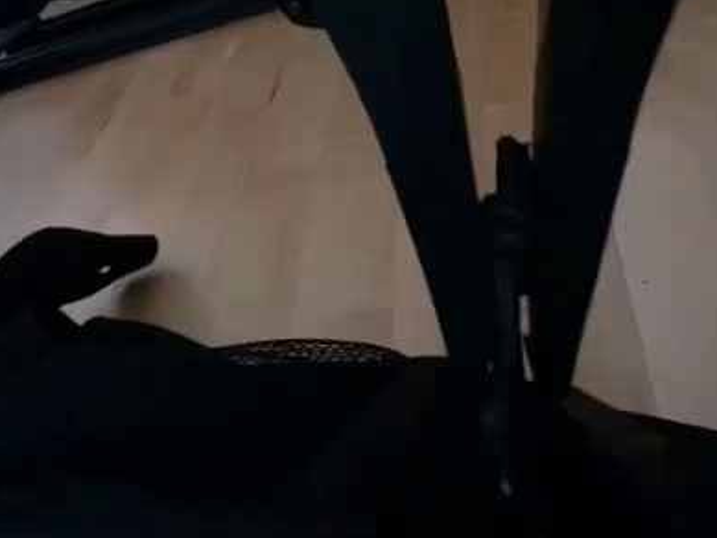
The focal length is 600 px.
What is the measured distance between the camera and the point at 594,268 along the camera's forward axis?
97 millimetres

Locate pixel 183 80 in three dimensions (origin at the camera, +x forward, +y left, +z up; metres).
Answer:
(0.441, 0.124, 0.134)

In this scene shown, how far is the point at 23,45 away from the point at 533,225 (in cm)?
59.3

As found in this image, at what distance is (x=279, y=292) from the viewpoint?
26.2cm

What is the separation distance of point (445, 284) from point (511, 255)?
0.041ft

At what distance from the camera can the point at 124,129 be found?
42.1 centimetres

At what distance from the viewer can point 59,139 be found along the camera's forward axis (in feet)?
1.462

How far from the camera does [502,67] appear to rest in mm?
322

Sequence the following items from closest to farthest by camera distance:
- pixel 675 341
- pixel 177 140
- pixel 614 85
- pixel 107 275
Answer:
1. pixel 614 85
2. pixel 675 341
3. pixel 107 275
4. pixel 177 140

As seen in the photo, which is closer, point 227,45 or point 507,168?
point 507,168

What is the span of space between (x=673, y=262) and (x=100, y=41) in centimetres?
48.0

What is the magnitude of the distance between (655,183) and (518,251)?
162 mm

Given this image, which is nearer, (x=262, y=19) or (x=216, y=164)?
(x=216, y=164)

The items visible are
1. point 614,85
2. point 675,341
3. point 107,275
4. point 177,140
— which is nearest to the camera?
point 614,85

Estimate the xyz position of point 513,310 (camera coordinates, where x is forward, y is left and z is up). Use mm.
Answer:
(99, -26, -7)

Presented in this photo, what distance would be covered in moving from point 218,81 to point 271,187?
14.2 cm

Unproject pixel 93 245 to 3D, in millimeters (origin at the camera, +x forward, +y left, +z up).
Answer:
(289, 123, 10)

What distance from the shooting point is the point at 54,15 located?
1.913ft

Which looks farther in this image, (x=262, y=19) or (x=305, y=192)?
(x=262, y=19)

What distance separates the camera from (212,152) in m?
0.362

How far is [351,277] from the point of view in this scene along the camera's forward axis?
0.252m

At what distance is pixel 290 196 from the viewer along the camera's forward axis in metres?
0.306

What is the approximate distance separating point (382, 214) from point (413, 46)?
18.1 cm
